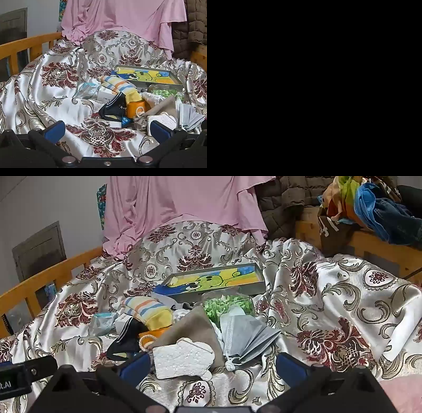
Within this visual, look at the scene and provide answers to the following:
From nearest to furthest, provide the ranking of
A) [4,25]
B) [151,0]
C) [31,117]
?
1. [31,117]
2. [151,0]
3. [4,25]

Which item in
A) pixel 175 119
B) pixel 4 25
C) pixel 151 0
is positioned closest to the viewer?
pixel 175 119

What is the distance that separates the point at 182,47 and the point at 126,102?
83.3cm

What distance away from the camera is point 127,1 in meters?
1.15

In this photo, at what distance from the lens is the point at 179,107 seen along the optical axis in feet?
1.29

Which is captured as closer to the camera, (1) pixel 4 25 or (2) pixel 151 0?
(2) pixel 151 0

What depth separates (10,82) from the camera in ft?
1.15

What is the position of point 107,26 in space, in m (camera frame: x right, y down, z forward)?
(0.037, -0.581, 1.241)

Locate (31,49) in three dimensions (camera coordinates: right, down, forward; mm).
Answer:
(-403, -198, 644)

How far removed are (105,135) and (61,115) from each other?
0.14 metres

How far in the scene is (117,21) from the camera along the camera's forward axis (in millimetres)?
1204

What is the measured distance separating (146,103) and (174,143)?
0.35 meters

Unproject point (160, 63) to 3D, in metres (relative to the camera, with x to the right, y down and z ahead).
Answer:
(0.430, -0.162, 0.921)

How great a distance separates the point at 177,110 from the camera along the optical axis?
14.58 inches

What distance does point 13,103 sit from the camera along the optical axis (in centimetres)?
29.6

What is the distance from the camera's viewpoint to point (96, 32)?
41.51 inches

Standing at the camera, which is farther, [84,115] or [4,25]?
[4,25]

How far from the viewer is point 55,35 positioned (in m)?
0.94

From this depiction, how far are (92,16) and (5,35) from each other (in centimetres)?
132.9

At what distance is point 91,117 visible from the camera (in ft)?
1.17

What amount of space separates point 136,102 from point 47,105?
0.944ft

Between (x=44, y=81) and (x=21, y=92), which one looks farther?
(x=44, y=81)

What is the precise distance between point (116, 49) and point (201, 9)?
81.7cm
